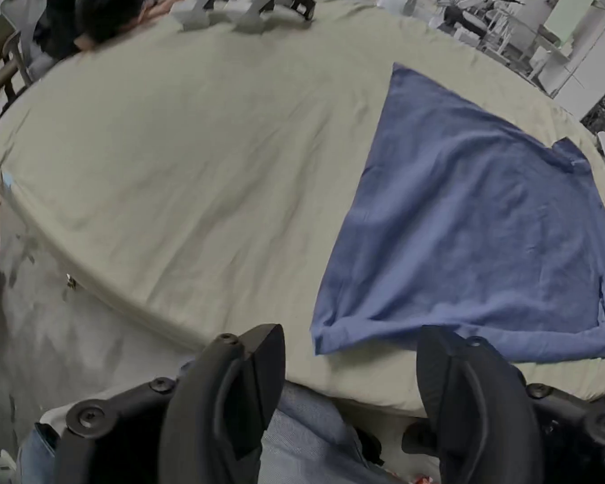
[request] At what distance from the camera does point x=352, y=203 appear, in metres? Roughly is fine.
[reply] About 0.24 metres.
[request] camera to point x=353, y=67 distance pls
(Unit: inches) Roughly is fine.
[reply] About 14 inches.
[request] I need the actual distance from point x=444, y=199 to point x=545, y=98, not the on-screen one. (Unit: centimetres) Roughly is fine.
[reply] About 99 centimetres.
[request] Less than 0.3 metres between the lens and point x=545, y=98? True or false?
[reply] False.
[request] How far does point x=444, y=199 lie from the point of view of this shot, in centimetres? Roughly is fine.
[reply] About 25 centimetres.
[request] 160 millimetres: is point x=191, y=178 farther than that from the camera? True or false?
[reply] True.
